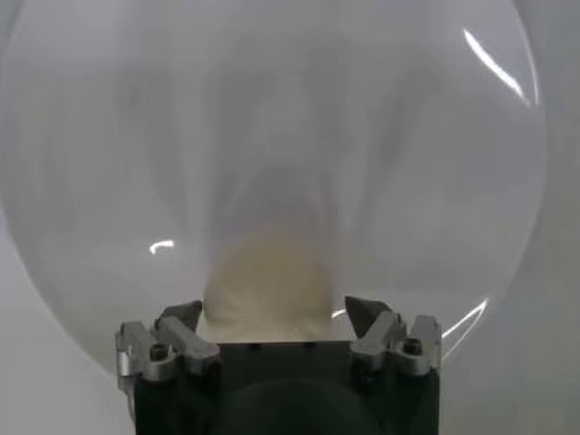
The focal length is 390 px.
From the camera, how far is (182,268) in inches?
7.62

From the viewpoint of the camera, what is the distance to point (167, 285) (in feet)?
0.640

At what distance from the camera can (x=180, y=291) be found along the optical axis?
212 mm

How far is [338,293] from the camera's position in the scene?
22.1cm

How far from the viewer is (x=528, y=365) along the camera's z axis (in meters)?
0.194

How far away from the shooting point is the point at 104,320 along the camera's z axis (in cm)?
18.0

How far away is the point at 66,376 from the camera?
183mm

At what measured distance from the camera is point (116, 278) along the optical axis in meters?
0.179
